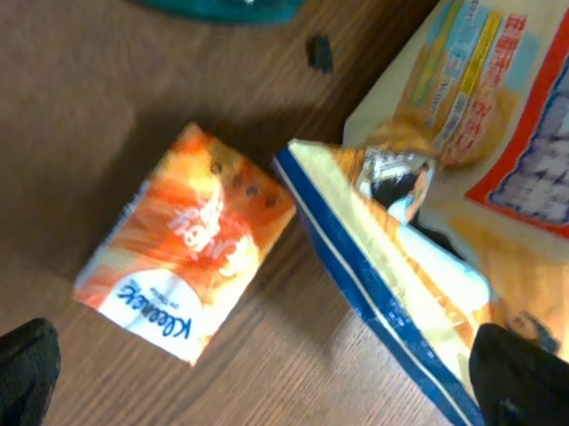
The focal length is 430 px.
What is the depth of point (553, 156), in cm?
14.4
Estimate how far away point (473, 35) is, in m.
0.18
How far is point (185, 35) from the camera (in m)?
0.18
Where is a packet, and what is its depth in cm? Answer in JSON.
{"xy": [168, 273], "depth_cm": 14.2}
